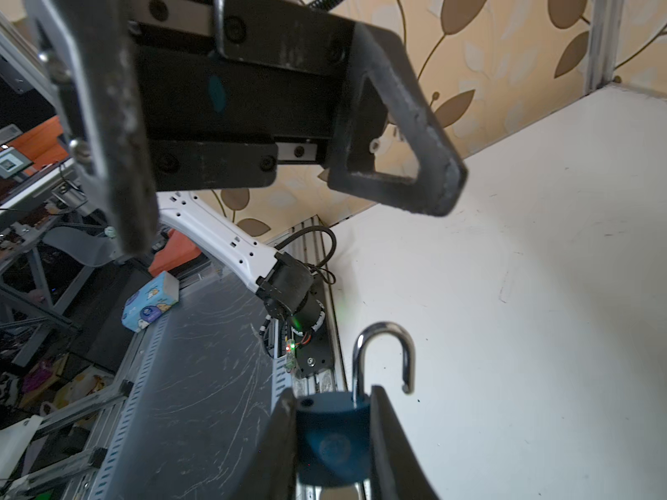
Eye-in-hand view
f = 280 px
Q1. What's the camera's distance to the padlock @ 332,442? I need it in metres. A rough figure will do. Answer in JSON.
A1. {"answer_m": 0.07}

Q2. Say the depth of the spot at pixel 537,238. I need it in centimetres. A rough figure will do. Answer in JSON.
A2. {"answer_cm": 45}

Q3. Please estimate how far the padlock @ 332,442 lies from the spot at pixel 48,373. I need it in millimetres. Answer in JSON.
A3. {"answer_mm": 2714}

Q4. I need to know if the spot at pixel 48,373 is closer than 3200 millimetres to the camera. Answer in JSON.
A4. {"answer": true}

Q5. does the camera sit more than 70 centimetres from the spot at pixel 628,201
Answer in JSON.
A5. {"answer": false}

